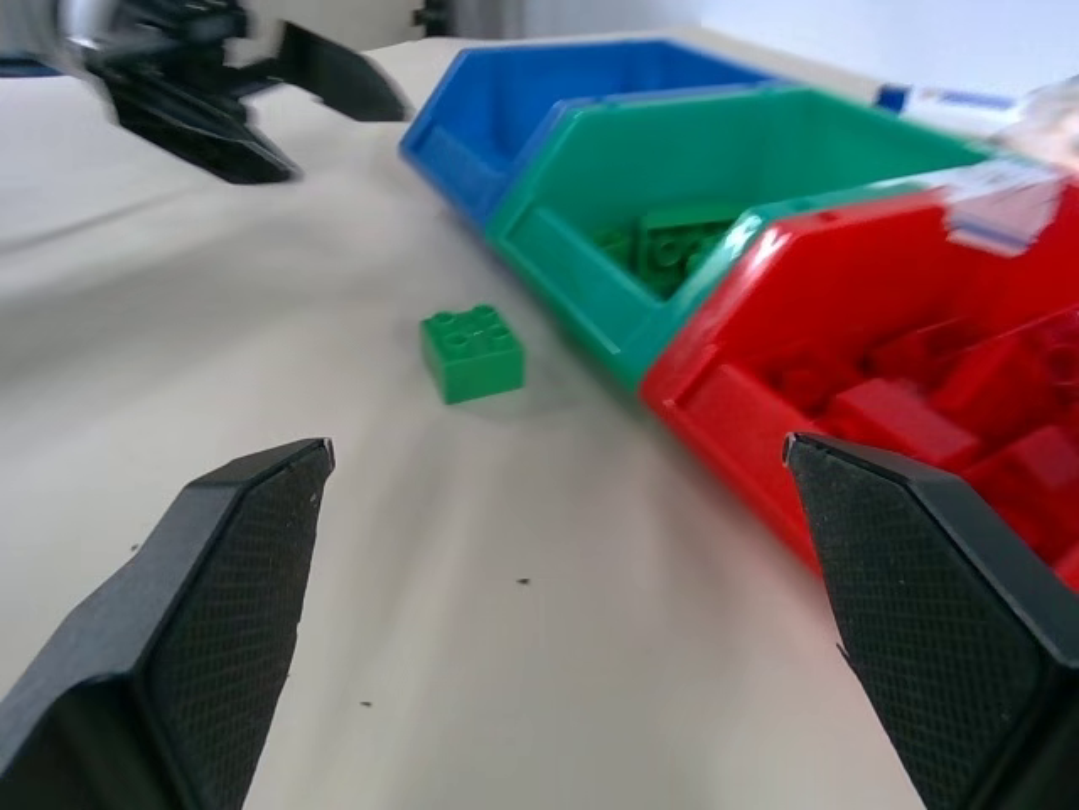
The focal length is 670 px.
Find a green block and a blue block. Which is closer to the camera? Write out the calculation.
Green block: pixel (474, 355), depth ≈ 24.6 cm
Blue block: pixel (499, 100), depth ≈ 38.9 cm
Depths: 24.6 < 38.9
Answer: green block
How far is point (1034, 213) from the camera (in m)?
0.25
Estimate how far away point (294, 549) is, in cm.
8.6
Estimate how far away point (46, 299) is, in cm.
30.5
